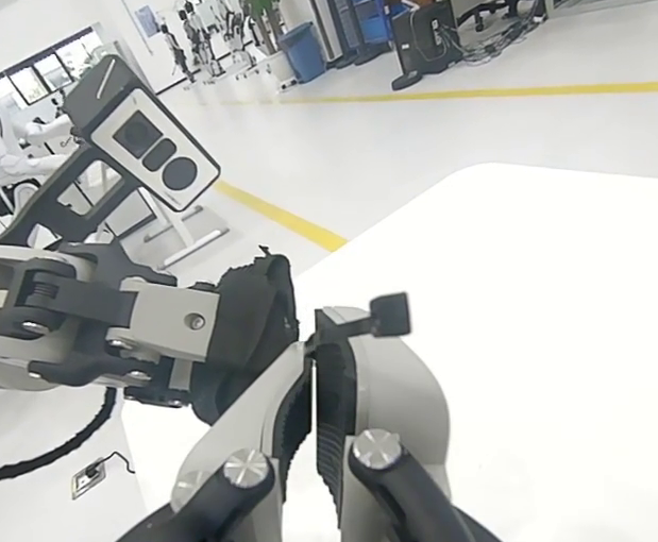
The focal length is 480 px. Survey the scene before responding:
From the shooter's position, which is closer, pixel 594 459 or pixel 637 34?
pixel 594 459

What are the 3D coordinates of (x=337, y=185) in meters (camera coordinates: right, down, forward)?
(0.043, -0.469, 2.858)

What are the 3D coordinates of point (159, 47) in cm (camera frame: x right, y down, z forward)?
(-205.3, -262.9, 605.3)

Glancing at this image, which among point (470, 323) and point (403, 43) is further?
point (403, 43)

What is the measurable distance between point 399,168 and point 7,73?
5189 millimetres

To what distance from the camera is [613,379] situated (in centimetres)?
33.2

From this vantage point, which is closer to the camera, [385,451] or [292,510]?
[385,451]

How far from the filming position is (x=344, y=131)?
12.073 feet

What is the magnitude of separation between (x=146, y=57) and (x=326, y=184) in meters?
4.310

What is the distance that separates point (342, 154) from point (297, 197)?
52.4 centimetres

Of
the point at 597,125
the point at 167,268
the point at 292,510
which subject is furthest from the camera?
the point at 167,268

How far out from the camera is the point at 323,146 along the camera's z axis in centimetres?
356.8

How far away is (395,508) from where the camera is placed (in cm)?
7.5

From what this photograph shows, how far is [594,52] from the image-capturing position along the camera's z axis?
2.930m

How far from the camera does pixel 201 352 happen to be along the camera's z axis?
0.153 m

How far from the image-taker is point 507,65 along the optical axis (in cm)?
337.5

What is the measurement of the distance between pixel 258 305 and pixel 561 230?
0.431 metres

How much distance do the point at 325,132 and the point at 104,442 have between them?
2861 mm

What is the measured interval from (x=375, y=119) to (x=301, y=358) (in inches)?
142.74

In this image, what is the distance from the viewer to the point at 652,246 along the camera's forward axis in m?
0.429

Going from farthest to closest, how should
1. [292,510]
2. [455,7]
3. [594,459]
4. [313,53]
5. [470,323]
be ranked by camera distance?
[313,53], [455,7], [470,323], [292,510], [594,459]

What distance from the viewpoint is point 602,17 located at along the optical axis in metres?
3.372

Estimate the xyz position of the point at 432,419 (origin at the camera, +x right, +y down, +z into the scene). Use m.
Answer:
(0.022, 0.033, 0.100)
